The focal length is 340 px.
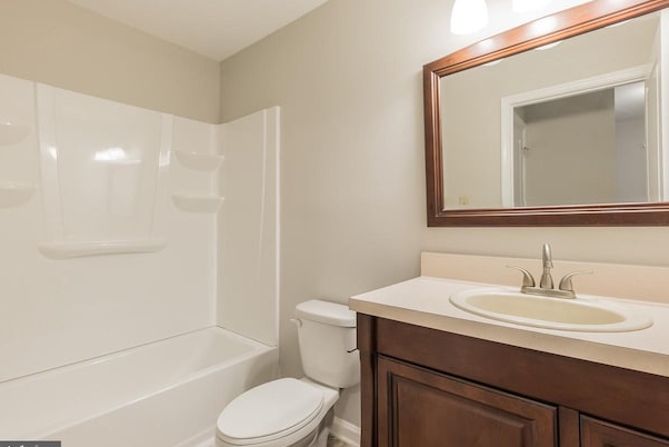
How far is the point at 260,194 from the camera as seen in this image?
226 centimetres

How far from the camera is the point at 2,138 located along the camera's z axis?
5.64ft

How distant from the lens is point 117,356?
2.05 m

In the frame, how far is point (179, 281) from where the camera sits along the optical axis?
7.80 feet

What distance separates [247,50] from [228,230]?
131cm

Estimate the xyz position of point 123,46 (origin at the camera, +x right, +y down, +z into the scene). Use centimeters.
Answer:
(-136, -114, 221)

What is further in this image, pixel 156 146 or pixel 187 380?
pixel 156 146

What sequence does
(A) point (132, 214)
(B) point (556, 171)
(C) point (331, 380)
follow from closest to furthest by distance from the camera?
(B) point (556, 171) → (C) point (331, 380) → (A) point (132, 214)

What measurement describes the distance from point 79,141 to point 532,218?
2.35 meters

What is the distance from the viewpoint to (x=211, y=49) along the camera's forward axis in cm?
249

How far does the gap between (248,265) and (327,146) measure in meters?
1.01

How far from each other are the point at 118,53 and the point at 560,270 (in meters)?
2.71

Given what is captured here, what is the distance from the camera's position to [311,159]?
2.00m

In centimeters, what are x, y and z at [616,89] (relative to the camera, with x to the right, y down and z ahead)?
(93, -44, 110)

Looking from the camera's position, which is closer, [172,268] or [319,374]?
[319,374]

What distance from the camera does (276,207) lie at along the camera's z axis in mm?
2171

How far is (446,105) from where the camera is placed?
57.5 inches

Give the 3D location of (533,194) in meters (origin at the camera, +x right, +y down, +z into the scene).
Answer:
(0.75, -0.11, 1.25)

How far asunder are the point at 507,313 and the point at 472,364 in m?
0.38

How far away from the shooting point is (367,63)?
1.74m

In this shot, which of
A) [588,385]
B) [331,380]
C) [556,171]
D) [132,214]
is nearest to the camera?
[588,385]

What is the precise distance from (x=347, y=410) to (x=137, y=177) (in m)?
1.91

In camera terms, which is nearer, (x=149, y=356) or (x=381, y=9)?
(x=381, y=9)
